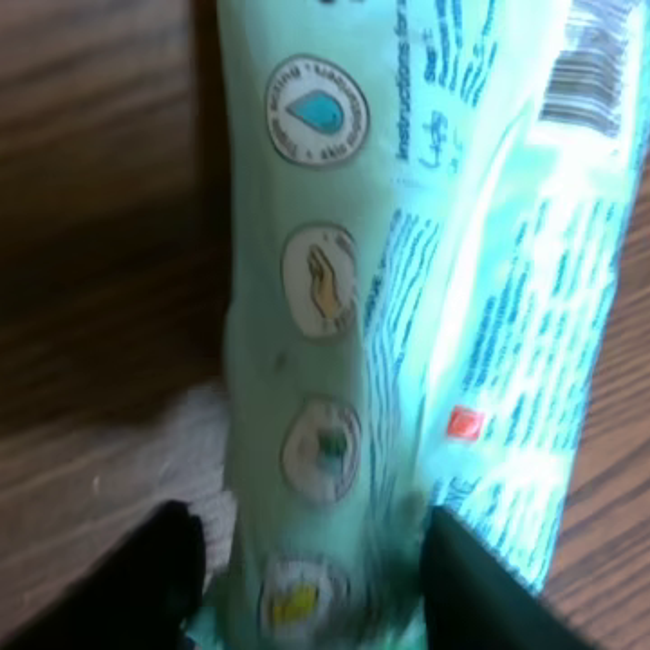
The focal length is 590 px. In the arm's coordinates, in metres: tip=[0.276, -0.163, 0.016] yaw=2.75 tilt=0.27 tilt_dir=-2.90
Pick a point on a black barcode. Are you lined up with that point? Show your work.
Black barcode: at (585, 83)
Where the gripper would land: (299, 533)
Error right in the image: about 0.040 m
Error up in the image: about 0.068 m
Image right, in the arm's axes = (cos(yaw), sin(yaw)) = (cos(2.75), sin(2.75)) = (-0.924, 0.382)
Image up, in the arm's axes = (-sin(yaw), cos(yaw)) = (-0.382, -0.924)
Move = error right * image right + error up * image up = 0.040 * (-0.924, 0.382) + 0.068 * (-0.382, -0.924) = (-0.063, -0.048) m
Goal = tip + move = (0.276, -0.163) + (-0.063, -0.048) = (0.213, -0.211) m
Length of the move = sqrt((-0.063)^2 + (-0.048)^2) = 0.079 m
Lined up (within 0.02 m)? 0.079 >= 0.02, so no
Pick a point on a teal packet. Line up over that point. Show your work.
Teal packet: at (389, 92)
Where the gripper would land: (299, 533)
Error right in the image: about 0.010 m
Error up in the image: about 0.066 m
Image right, in the arm's axes = (cos(yaw), sin(yaw)) = (cos(2.75), sin(2.75)) = (-0.924, 0.382)
Image up, in the arm's axes = (-sin(yaw), cos(yaw)) = (-0.382, -0.924)
Move = error right * image right + error up * image up = 0.010 * (-0.924, 0.382) + 0.066 * (-0.382, -0.924) = (-0.034, -0.057) m
Goal = tip + move = (0.276, -0.163) + (-0.034, -0.057) = (0.242, -0.220) m
Length of the move = sqrt((-0.034)^2 + (-0.057)^2) = 0.066 m
Lined up before the move (within 0.02 m)? 0.066 >= 0.02, so no
